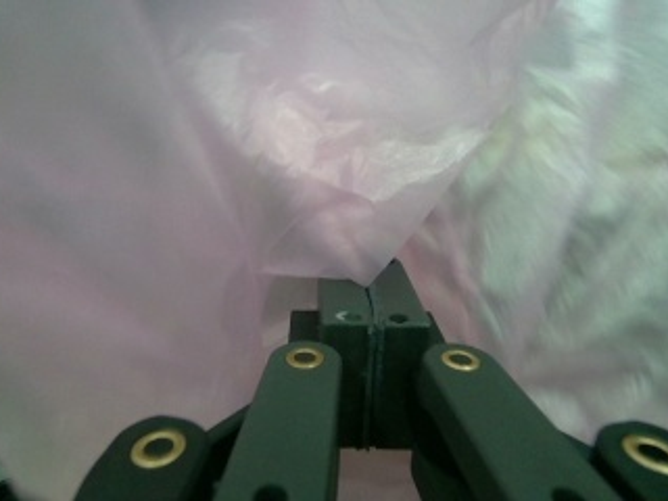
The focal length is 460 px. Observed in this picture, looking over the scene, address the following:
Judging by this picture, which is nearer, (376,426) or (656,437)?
(656,437)

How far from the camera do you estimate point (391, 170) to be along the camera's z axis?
0.403 feet

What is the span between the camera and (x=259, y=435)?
0.057 m

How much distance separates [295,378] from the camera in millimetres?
70

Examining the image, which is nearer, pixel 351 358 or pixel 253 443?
pixel 253 443

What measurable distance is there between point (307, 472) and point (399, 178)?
0.086 m

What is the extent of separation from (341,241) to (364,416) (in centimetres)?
4.5

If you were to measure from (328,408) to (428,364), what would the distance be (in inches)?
0.79

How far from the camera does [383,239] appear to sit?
116mm

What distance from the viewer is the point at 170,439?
0.198ft

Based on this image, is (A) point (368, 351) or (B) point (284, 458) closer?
(B) point (284, 458)

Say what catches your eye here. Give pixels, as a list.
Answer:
- pink bag [182,188]

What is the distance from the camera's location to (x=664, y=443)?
0.194 feet

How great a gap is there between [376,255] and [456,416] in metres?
0.056

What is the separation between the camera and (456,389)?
0.068 m

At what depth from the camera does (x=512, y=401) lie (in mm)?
65

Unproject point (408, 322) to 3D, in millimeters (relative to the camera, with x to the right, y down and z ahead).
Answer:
(14, 13, 84)

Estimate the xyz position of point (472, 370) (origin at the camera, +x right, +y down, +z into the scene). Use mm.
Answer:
(22, 19, 73)
